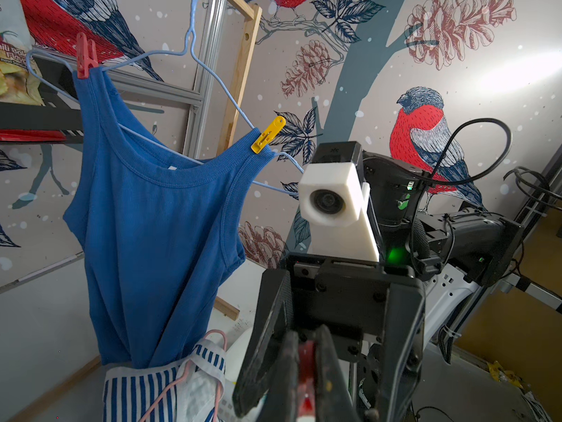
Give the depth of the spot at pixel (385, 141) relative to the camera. approx. 66.4cm
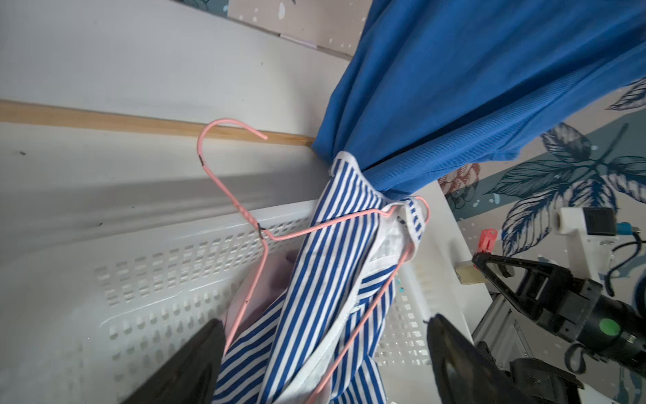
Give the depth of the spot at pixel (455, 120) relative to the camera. approx. 26.0cm
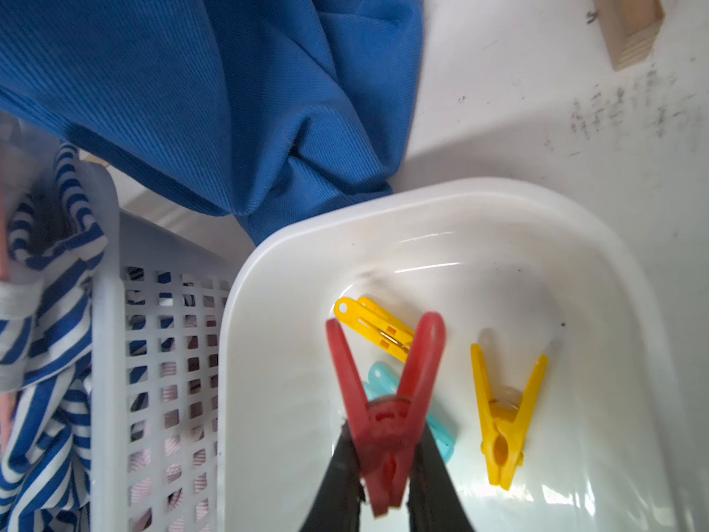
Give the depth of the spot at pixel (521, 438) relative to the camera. approx. 12.2cm
